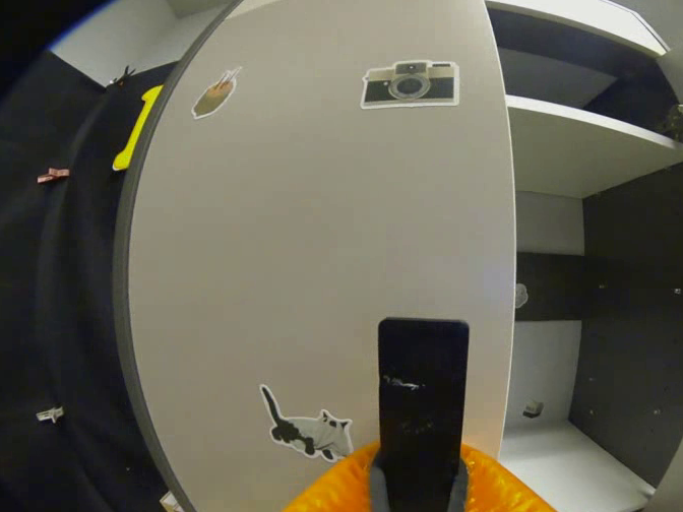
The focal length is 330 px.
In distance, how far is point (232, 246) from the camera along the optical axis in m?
0.166

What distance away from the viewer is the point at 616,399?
0.917 ft

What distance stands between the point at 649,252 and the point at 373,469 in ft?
1.319

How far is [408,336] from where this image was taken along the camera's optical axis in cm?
10.1

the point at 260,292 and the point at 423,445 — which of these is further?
the point at 260,292

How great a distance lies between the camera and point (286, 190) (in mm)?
163

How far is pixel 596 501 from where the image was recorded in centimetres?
17.2

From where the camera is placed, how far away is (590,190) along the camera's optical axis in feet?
1.210

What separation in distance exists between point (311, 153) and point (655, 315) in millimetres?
401

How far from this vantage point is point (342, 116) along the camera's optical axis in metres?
0.163

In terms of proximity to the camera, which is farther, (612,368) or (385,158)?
(612,368)

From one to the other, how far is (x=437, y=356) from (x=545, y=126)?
10.68 inches

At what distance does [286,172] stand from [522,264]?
0.400 metres

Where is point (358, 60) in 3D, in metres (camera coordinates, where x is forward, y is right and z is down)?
(0.167, 0.001, -0.137)

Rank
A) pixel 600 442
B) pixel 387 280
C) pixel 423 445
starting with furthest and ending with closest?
1. pixel 600 442
2. pixel 387 280
3. pixel 423 445

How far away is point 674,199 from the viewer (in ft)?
0.686

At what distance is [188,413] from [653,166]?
1.660 ft

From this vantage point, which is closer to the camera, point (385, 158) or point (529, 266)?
point (385, 158)

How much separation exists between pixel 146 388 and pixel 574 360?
0.563 metres

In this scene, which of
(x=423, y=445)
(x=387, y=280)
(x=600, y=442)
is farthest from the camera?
(x=600, y=442)

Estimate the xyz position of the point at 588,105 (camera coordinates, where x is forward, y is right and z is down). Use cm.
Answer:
(34.7, 35.4, -29.4)

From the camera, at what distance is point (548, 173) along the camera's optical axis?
346 millimetres

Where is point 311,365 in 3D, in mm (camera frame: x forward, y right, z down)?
(153, -17, 61)
